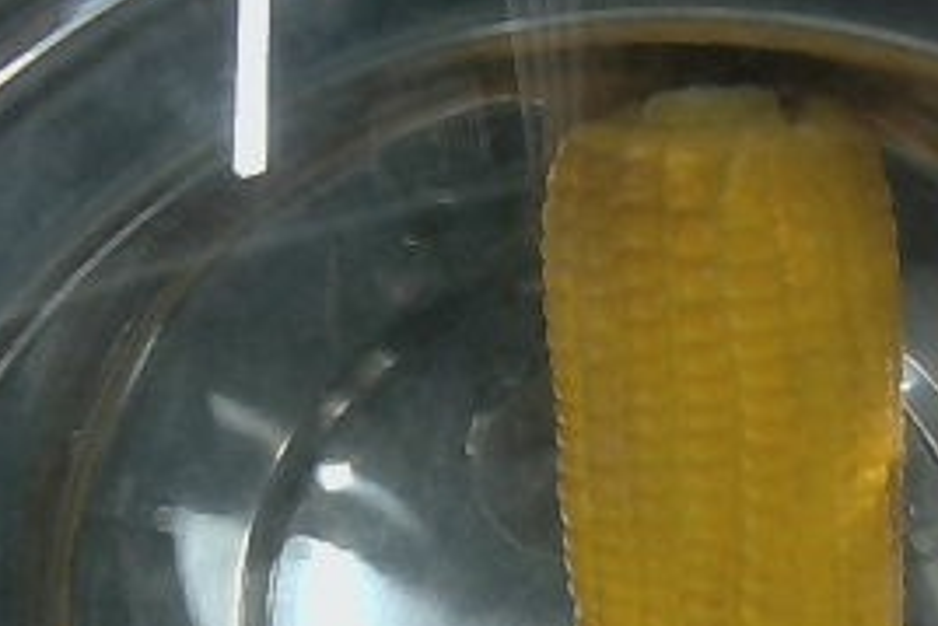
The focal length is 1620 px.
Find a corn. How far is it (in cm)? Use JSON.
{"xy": [715, 225], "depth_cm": 21.2}
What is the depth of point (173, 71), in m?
0.174
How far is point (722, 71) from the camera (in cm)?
20.9
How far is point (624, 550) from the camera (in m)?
0.228
